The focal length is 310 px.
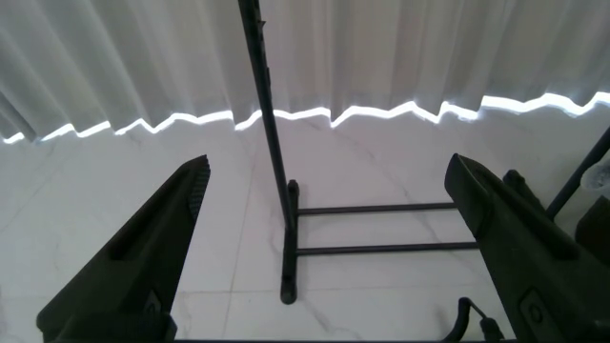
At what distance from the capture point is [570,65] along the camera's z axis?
119.3 centimetres

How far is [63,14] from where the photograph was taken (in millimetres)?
1074

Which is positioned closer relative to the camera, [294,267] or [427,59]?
[294,267]

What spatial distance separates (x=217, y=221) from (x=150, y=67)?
71.9cm

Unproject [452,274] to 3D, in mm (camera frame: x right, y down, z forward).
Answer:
(381, 266, 789)

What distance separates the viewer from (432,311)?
729 millimetres

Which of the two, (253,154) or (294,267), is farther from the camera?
(253,154)

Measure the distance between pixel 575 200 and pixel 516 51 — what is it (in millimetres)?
587

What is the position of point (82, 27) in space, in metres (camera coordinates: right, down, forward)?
(-0.811, -0.530, 1.106)

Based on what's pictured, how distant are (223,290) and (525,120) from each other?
129.3 cm

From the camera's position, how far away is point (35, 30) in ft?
3.614

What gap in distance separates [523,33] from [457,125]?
383 millimetres

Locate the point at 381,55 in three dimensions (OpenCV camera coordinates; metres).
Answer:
(0.294, -0.443, 1.166)

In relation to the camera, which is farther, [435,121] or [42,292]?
[435,121]

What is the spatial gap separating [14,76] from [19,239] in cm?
68.3

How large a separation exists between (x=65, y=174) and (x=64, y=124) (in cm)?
32.4

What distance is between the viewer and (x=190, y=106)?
4.364 ft

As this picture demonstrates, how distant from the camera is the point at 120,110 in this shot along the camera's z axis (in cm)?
131.0

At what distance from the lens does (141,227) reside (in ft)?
0.486

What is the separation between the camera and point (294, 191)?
100.3cm

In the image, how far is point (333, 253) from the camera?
0.850 metres
